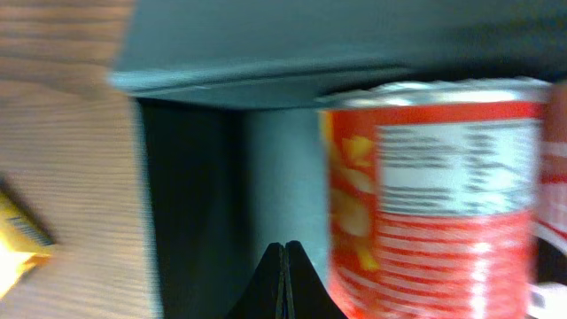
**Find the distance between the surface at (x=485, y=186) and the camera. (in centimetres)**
I'd say 7.3 cm.

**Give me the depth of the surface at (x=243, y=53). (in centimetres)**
Approximately 7.4 cm.

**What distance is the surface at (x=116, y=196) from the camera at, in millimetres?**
Around 185 mm.

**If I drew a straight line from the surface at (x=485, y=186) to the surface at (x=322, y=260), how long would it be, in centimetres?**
~10.1 cm

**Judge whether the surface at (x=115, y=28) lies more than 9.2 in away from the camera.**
no

